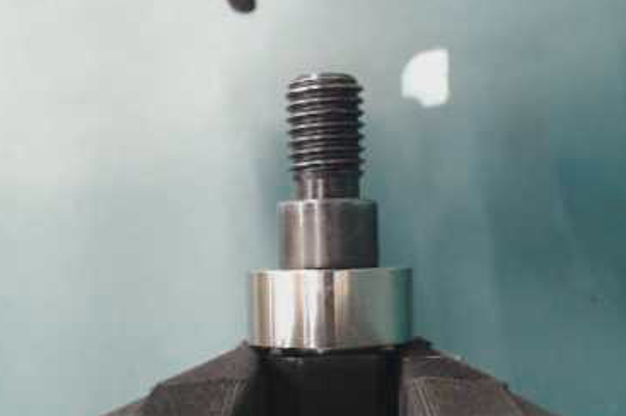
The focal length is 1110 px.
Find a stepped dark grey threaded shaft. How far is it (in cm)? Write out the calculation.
Pixel: (321, 99)
Endpoints: (323, 73), (326, 196)
Apparent span = sqrt((326 - 323)^2 + (196 - 73)^2) = 123 px
Physical span ≈ 1.7 cm
Depth = focal length * physical span / apparent span = 1110 * 1.7 / 123 = 15.3 cm
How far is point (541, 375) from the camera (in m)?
0.241
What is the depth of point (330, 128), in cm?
15.8
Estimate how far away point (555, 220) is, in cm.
25.6
